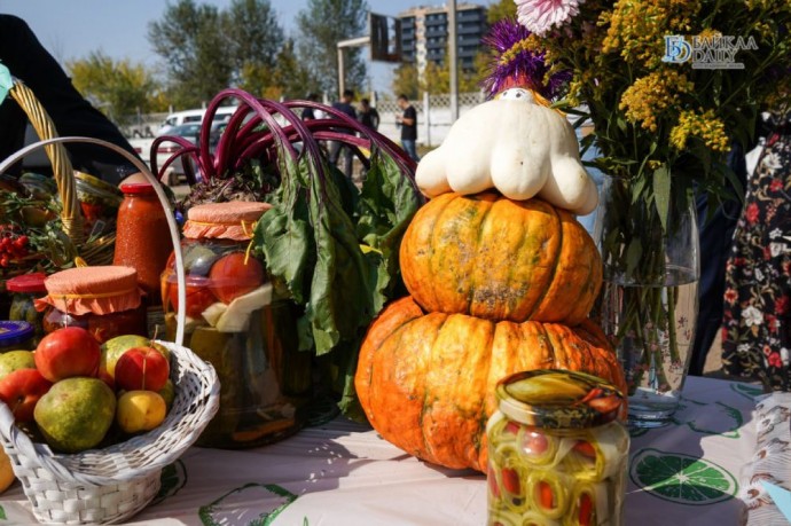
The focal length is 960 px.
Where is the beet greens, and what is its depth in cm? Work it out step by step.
Pixel: (314, 216)
Opposite edges: (239, 89), (362, 417)
Size in pixels = sqrt((362 - 239)^2 + (417 - 89)^2) = 350 px
True size ≈ 36.3 cm
Depth = focal length * true size / size in pixels = 960 * 36.3 / 350 = 99.6 cm
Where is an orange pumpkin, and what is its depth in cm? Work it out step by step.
Pixel: (460, 375)
Opposite edges: (359, 395), (607, 345)
Size in pixels = sqrt((607 - 359)^2 + (395 - 345)^2) = 253 px
True size ≈ 23.4 cm
Depth = focal length * true size / size in pixels = 960 * 23.4 / 253 = 88.8 cm
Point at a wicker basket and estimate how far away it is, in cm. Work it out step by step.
Pixel: (63, 180)
Opposite edges: (15, 79), (100, 263)
Size in pixels = sqrt((100 - 15)^2 + (263 - 79)^2) = 203 px
True size ≈ 22.5 cm
Depth = focal length * true size / size in pixels = 960 * 22.5 / 203 = 106.4 cm
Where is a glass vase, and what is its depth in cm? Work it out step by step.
Pixel: (648, 293)
Opposite edges: (632, 181), (659, 424)
Size in pixels = sqrt((659 - 632)^2 + (424 - 181)^2) = 244 px
True size ≈ 25.6 cm
Depth = focal length * true size / size in pixels = 960 * 25.6 / 244 = 100.7 cm
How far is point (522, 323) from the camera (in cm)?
90.1
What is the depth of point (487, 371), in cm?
86.6
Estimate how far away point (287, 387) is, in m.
0.978
